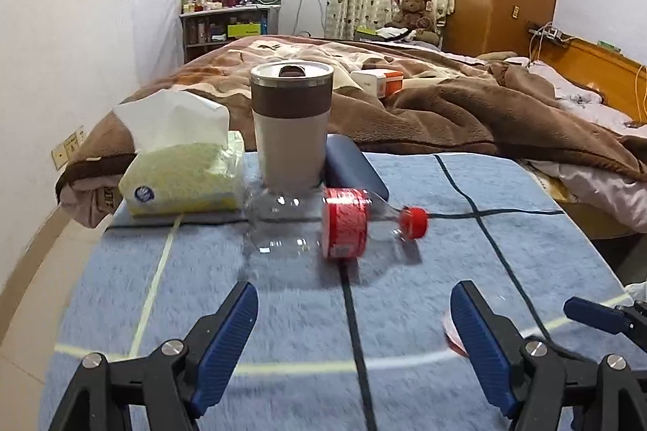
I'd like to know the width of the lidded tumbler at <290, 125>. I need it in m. I'd estimate 0.075 meters.
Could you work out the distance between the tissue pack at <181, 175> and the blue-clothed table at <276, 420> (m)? It comes to 0.236 meters.
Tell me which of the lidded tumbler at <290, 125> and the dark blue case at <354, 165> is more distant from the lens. The dark blue case sits farther back.
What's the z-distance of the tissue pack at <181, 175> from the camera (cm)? Looks like 27.2 centimeters.
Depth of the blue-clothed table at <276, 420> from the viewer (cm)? I'd say 15.2 centimeters.
